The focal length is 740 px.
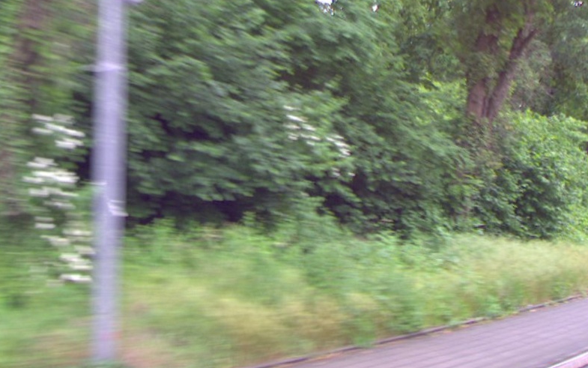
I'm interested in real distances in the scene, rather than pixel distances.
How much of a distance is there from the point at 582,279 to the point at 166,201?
306 inches

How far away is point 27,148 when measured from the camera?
7.60 meters

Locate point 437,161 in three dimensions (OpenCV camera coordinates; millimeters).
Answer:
(3377, -508, 18972)

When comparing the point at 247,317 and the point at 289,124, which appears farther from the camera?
the point at 289,124

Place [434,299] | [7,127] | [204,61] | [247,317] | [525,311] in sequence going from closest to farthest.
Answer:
1. [247,317]
2. [7,127]
3. [434,299]
4. [525,311]
5. [204,61]

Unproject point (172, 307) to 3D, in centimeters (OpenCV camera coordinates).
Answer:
(-116, 114, 700)

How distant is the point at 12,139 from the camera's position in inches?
289

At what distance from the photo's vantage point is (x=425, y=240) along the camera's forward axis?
1485cm

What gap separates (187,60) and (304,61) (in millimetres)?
3295

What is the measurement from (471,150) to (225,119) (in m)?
7.54

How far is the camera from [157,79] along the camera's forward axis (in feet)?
36.0

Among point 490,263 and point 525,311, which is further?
point 490,263

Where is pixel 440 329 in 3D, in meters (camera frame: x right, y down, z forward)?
(1.72, 1.69, 9.38)

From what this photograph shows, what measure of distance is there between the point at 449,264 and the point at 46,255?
7815 mm

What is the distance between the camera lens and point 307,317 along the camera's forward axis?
7478 mm

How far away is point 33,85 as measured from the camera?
7575 millimetres

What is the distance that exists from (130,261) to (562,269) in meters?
7.74

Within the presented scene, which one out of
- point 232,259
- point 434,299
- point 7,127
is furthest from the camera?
point 434,299

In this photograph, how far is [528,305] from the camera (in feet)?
38.7

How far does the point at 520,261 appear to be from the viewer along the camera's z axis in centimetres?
1388

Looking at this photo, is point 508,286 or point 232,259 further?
point 508,286

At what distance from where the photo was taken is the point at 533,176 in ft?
68.2

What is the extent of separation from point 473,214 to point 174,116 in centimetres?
957
